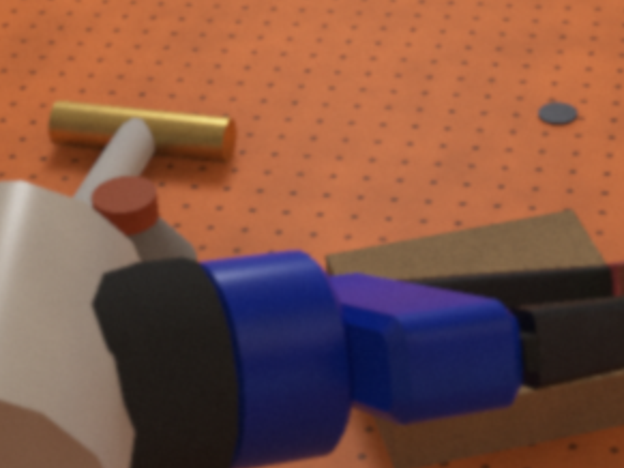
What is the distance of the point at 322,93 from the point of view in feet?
3.948

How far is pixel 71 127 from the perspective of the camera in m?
1.151

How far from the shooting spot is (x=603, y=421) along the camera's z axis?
0.927 m

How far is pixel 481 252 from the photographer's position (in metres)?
0.998

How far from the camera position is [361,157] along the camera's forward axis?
1140 millimetres
